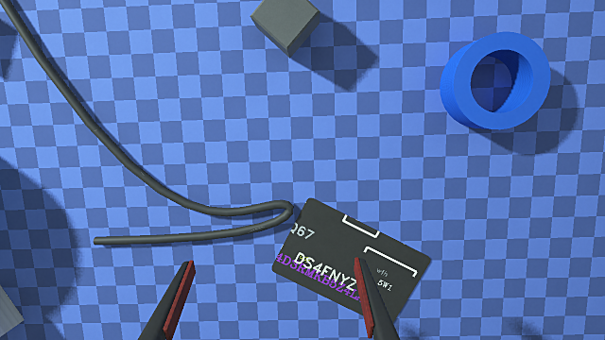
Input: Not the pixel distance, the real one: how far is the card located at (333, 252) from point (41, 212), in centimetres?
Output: 18.5 centimetres
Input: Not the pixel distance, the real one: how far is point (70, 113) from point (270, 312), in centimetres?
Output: 17.3 centimetres
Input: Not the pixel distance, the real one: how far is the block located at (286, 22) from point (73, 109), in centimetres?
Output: 13.5 centimetres
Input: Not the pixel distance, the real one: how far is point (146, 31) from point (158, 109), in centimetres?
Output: 4.4 centimetres
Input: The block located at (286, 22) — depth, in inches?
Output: 6.6 inches
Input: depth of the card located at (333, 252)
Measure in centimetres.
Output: 21.0 centimetres
